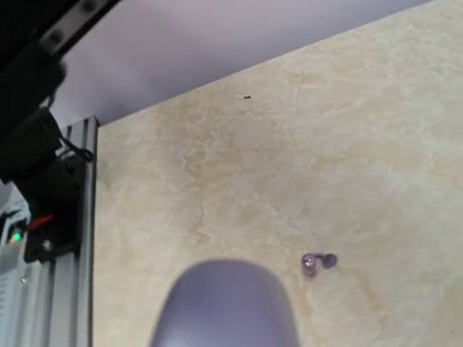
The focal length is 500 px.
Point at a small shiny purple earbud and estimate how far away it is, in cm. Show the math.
Pixel: (328, 260)
Opposite edges: (301, 265), (334, 265)
Size in the image = 334 - 301 = 33 px
Real size ~ 2.8 cm
Depth = focal length * real size / size in the image = 500 * 2.8 / 33 = 42.4 cm
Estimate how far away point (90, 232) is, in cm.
55.4
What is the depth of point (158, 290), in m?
0.45
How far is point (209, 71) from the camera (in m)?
0.79
